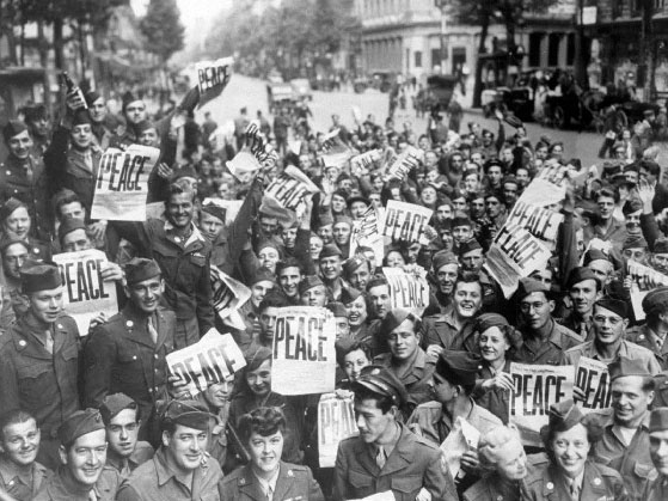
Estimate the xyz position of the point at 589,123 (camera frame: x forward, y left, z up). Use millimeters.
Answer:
(6265, -2072, 1026)

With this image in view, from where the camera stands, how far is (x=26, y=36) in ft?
36.0

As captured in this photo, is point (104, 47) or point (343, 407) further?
point (104, 47)

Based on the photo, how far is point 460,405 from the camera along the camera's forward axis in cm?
361

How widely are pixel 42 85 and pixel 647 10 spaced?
7397mm

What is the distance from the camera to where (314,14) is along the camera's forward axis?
249 inches

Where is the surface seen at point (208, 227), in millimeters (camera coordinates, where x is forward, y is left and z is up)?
(5560, 905, 164)

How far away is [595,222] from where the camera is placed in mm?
5627

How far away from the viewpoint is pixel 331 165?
7824 mm

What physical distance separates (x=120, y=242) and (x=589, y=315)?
9.91 ft

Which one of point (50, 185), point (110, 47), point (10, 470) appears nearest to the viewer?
point (10, 470)

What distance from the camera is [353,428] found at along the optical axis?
3950 millimetres

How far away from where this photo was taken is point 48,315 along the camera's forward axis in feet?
12.2

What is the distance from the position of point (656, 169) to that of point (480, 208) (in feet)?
4.61

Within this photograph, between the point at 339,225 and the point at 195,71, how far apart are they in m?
1.80

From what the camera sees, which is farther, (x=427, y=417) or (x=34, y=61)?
(x=34, y=61)

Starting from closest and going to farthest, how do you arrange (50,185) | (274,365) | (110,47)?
(274,365) → (50,185) → (110,47)

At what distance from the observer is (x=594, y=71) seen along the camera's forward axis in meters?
5.71

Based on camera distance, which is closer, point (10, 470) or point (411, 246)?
point (10, 470)

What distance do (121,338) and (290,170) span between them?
2737 mm

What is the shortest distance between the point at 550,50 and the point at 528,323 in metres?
2.61

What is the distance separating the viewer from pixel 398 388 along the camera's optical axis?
3.34 m

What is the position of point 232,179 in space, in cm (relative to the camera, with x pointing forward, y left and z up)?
(838, 110, 77)
